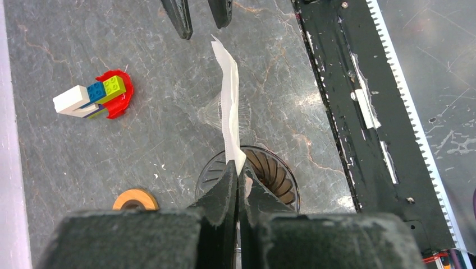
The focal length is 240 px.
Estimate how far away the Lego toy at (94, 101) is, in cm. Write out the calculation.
True size ≈ 14.2 cm
Opposite edges: (68, 114), (132, 85)
Apparent size = √((132 - 68)² + (114 - 85)²) = 70 px
Depth = focal length × true size / apparent size = 240 × 14.2 / 70 = 48.7 cm
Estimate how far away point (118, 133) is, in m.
0.523
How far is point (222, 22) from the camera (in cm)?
14.0
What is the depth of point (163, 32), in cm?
52.1
